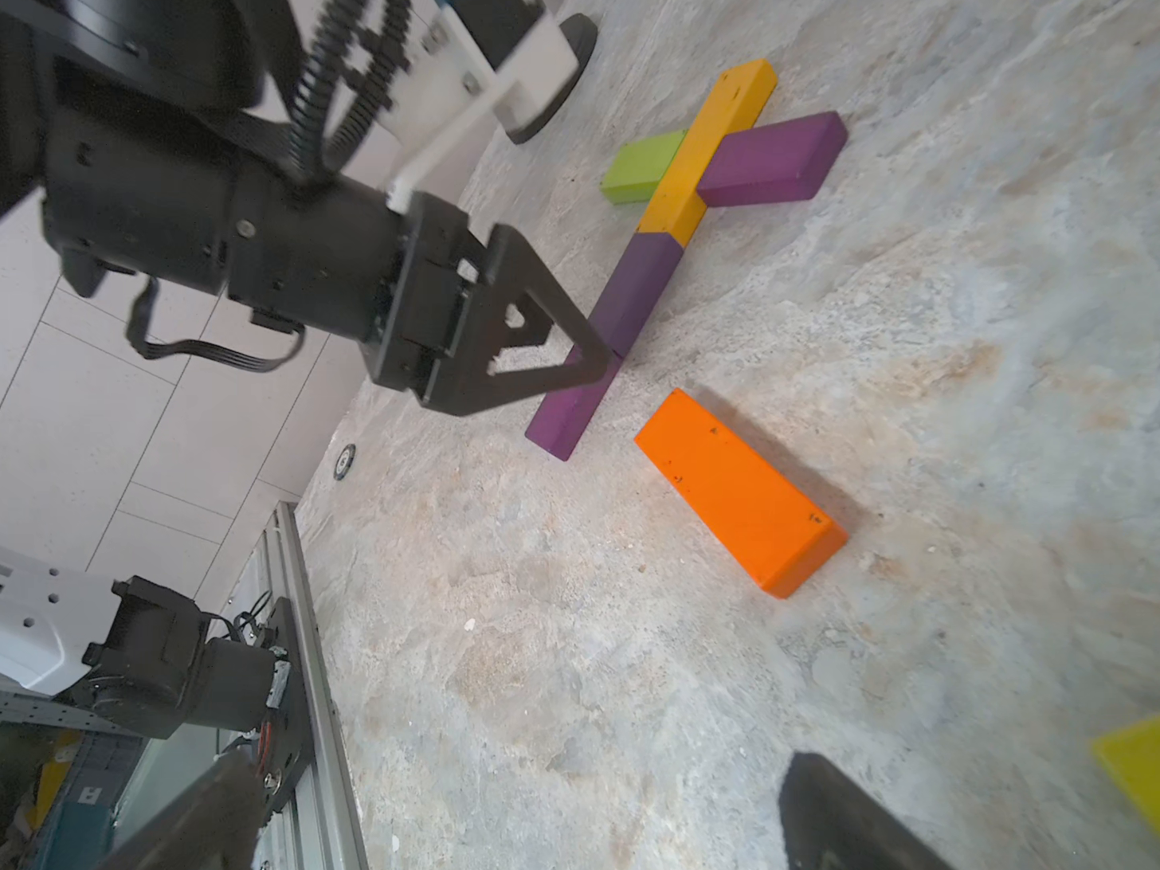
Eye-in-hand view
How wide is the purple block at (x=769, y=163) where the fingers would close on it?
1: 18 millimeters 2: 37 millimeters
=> 2
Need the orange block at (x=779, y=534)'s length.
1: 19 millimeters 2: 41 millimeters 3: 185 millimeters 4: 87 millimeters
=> 4
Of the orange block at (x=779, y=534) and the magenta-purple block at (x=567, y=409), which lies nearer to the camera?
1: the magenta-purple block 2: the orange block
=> 2
